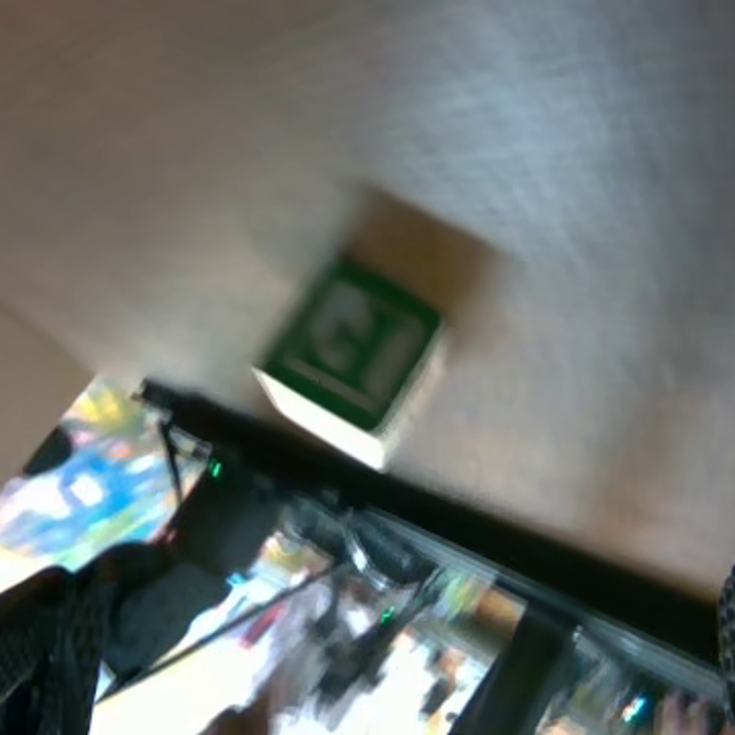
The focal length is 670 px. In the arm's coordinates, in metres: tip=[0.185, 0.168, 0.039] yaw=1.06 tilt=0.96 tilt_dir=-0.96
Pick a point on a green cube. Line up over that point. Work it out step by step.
Green cube: pixel (348, 370)
Spot straight below the gripper: (545, 318)
Gap right in the image ≈ -0.026 m
Gap up in the image ≈ -0.023 m
Image right, in the arm's axes = (cos(yaw), sin(yaw)) = (cos(1.06), sin(1.06)) = (0.489, 0.872)
Image up, in the arm's axes = (-sin(yaw), cos(yaw)) = (-0.872, 0.489)
Move = gap right × image right + gap up × image up = -0.026 × (0.489, 0.872) + (-0.023) × (-0.872, 0.489) = (0.007, -0.034) m
Target = tip + move = (0.185, 0.168) + (0.007, -0.034) = (0.192, 0.134) m
Distance to move = √(0.007² + (-0.034)²) = 0.035 m
Lined up before the move (within 0.02 m)? 0.035 ≥ 0.02, so no
